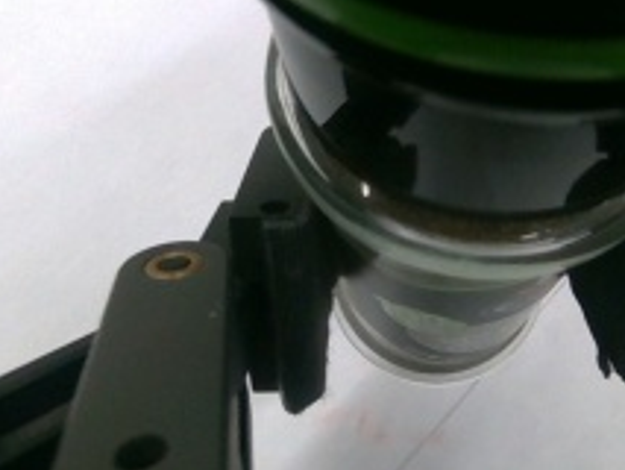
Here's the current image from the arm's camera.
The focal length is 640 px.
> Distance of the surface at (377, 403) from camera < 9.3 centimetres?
No.
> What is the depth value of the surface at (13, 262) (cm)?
The surface at (13, 262) sits about 20.7 centimetres away.
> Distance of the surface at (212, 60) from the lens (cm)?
The camera is 23.3 centimetres from the surface at (212, 60).
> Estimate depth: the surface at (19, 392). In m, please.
The surface at (19, 392) sits about 0.075 metres away.
